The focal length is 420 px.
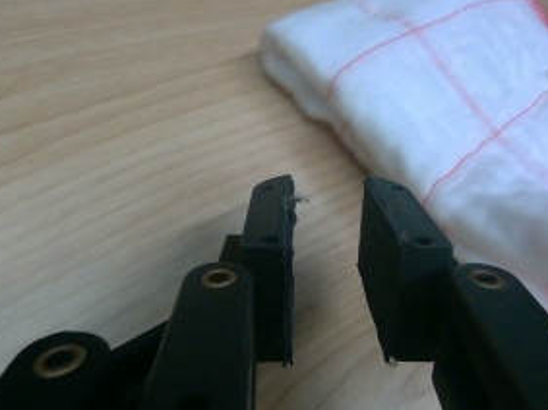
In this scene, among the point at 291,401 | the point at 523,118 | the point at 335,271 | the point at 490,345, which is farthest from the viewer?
the point at 523,118

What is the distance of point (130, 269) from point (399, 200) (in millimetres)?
71

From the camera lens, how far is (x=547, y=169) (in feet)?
0.44

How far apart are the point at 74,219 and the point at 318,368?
0.08m

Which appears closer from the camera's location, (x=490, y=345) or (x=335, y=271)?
(x=490, y=345)

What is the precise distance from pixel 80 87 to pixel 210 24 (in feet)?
0.19

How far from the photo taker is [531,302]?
0.199 ft

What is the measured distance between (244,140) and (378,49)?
0.05 metres

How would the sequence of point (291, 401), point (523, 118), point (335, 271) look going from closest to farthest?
point (291, 401) < point (335, 271) < point (523, 118)

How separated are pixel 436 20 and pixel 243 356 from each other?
0.15 meters

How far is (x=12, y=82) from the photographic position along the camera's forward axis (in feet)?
0.45

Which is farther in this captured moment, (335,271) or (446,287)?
(335,271)

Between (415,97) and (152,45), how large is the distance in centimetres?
9.7

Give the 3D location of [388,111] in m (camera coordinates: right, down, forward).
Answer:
(0.036, -0.029, 0.130)

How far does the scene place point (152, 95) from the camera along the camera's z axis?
14.5cm

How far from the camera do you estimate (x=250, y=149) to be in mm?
141

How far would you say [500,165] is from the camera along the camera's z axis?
0.13m

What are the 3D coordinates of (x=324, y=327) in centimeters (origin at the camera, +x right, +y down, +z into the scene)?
(1.4, 3.3, 11.4)

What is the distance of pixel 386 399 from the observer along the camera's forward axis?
10.7 cm

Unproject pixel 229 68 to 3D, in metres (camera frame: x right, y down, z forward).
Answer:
(-0.017, -0.052, 0.159)

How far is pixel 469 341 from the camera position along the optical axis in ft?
0.20

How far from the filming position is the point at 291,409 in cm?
10.2

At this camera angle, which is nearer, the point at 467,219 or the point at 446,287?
the point at 446,287
